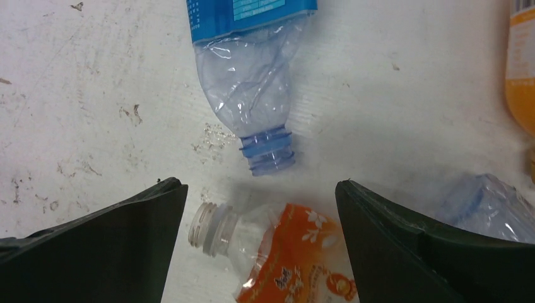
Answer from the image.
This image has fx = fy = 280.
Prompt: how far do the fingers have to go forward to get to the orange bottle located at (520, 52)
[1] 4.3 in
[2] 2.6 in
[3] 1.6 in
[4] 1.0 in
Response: [3] 1.6 in

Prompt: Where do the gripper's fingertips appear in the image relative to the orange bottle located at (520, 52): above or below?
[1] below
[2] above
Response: [1] below

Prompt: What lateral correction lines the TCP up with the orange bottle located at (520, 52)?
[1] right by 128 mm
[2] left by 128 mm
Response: [1] right by 128 mm

